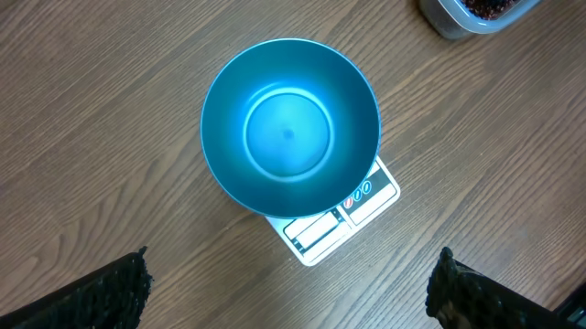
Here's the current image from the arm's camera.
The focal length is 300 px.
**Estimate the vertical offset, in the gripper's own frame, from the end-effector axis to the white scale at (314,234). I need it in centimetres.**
The gripper's vertical error to the white scale at (314,234), expressed in its own frame, is 16.2cm down.

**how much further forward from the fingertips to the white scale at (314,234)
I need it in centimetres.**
21.7cm ahead.

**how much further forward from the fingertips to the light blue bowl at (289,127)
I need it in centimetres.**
25.3cm ahead.

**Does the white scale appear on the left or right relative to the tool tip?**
Right, I think.

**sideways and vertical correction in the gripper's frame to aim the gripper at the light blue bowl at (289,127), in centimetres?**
It's 0.5cm left and 3.9cm down in the gripper's frame.

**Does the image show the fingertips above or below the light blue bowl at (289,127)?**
In the image, the fingertips are below the light blue bowl at (289,127).

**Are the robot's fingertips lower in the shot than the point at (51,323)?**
No.

